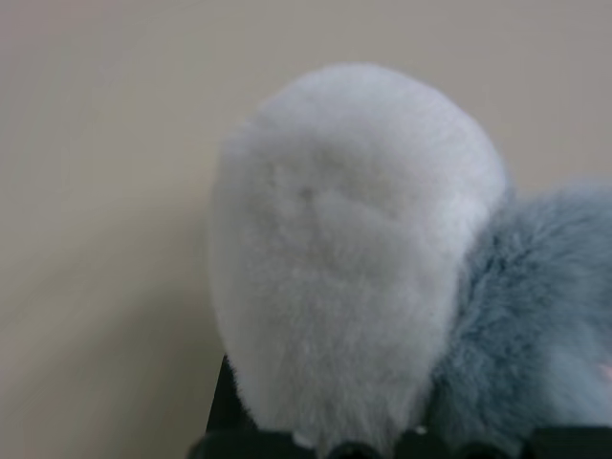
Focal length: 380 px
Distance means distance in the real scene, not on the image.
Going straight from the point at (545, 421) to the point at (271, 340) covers 5.8 cm.
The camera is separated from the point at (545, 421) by 7.0 cm.
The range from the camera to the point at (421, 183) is 9.3 cm.
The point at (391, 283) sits 8.7 cm from the camera.
